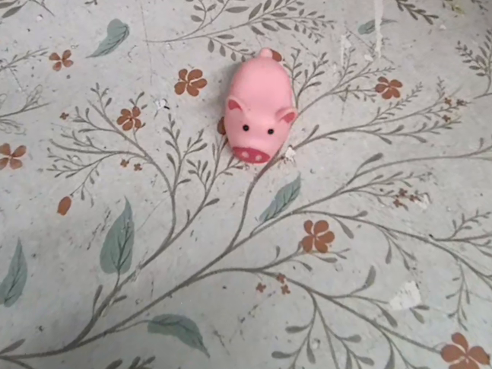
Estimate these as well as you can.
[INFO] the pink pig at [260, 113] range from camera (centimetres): 23.1
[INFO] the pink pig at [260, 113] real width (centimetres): 3.1
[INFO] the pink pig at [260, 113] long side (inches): 2.0
